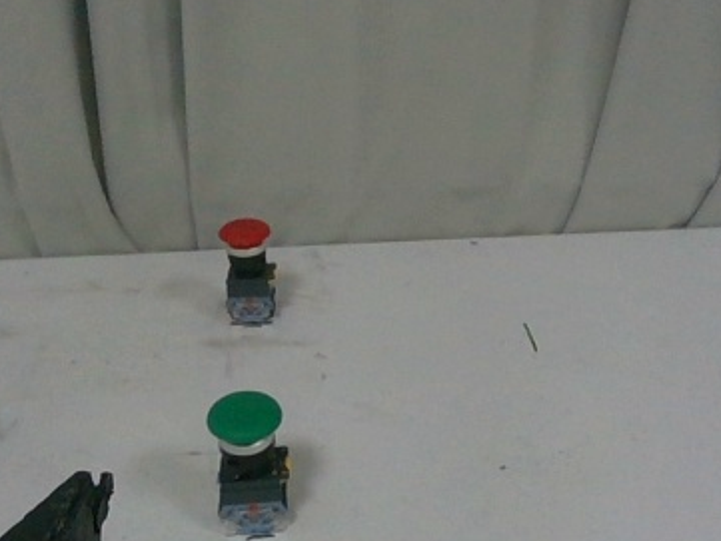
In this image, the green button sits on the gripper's left.
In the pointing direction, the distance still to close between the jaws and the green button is 25 centimeters.
